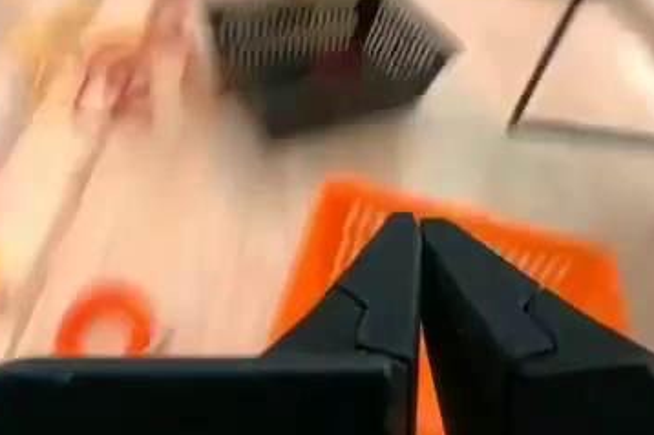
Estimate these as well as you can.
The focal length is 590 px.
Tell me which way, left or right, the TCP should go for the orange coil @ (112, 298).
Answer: left
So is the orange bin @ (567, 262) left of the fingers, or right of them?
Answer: right
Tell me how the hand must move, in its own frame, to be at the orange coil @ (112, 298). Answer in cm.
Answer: 13.2 left, 12.2 down, 14.7 forward
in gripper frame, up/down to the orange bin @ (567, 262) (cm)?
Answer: 11.2 down
